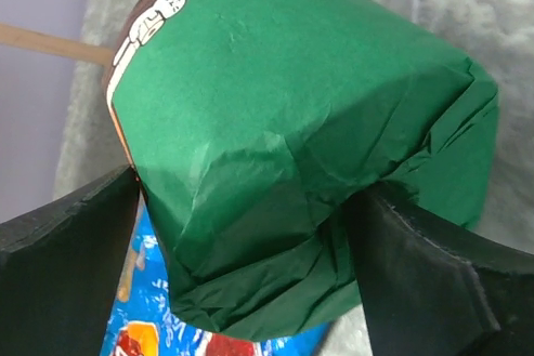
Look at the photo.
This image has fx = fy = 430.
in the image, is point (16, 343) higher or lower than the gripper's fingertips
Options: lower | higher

lower

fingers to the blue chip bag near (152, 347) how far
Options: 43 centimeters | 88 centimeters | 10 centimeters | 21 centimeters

21 centimeters

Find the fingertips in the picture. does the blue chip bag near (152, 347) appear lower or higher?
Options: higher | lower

lower

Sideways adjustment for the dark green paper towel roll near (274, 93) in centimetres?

1 centimeter to the right

